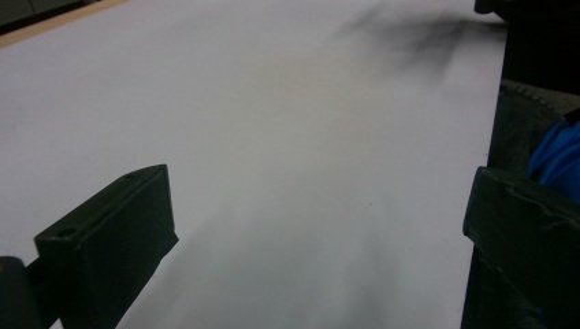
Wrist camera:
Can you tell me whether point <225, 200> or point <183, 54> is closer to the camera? point <225, 200>
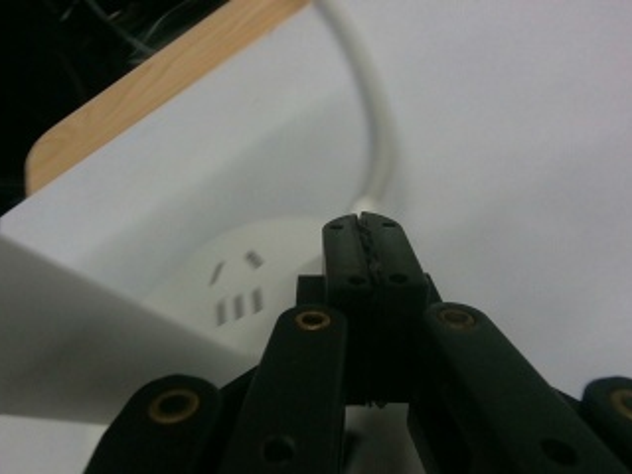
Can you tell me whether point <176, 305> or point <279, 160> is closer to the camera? point <176, 305>
